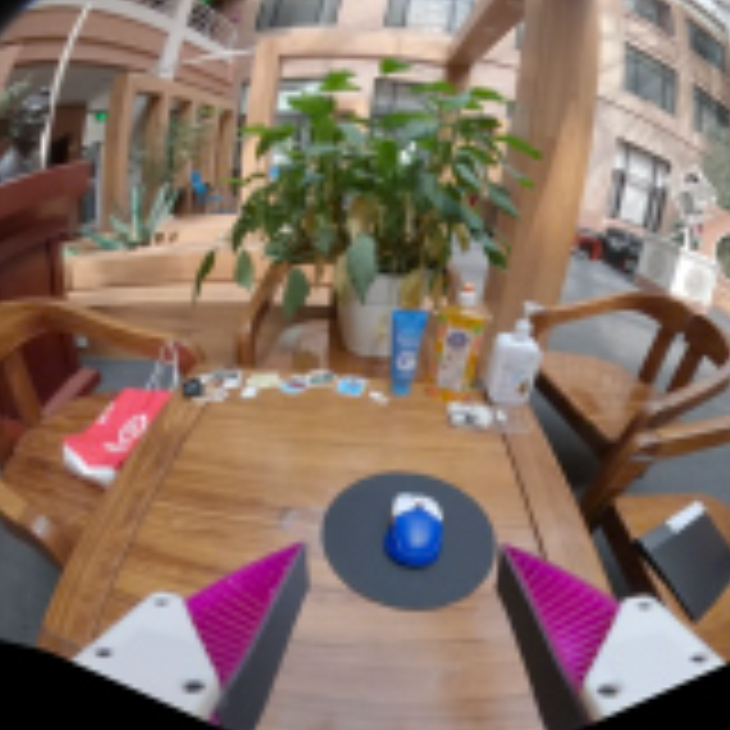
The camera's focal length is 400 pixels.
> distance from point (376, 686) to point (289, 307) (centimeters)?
Around 93.5 centimeters.
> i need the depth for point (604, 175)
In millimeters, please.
Close to 5662 millimeters.
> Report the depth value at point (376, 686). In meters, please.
The depth is 0.279 meters.
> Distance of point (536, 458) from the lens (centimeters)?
I'd estimate 58.6 centimeters.
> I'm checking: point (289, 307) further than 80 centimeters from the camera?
yes
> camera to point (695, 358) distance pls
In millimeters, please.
It's 1058 millimeters away.
